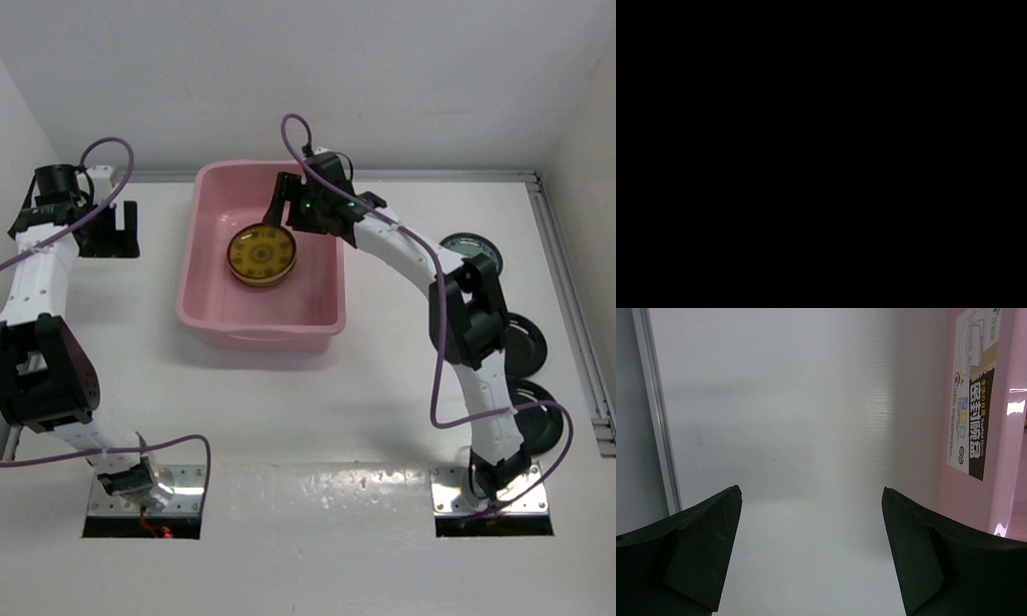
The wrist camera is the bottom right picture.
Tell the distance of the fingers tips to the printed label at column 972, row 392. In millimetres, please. 176
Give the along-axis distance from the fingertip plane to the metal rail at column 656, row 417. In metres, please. 0.163
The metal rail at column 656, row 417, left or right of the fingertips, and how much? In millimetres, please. left by 201
